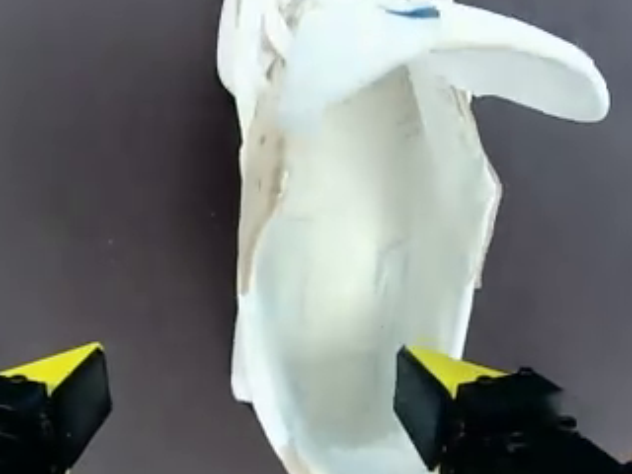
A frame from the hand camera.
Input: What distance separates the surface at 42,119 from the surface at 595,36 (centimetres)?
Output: 41.0
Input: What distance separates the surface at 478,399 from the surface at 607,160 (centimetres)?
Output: 29.3
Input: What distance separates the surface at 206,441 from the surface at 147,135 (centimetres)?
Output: 18.0
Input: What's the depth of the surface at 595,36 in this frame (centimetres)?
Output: 26.2
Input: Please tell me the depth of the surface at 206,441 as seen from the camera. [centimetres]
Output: 22.2
